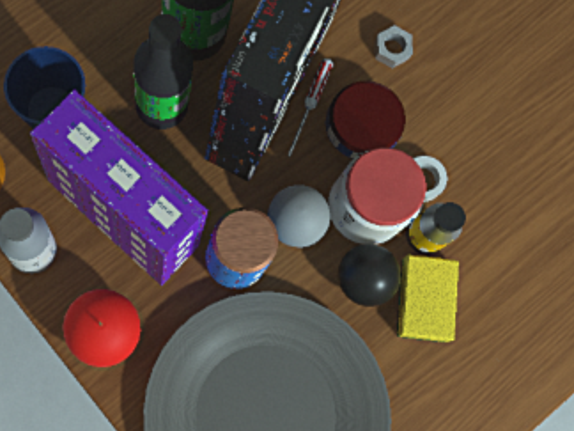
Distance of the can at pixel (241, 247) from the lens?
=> 1067 mm
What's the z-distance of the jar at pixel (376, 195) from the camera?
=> 1110 mm
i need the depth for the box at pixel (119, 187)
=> 986 mm
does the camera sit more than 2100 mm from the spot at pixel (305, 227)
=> No
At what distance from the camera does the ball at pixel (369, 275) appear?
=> 1135 mm
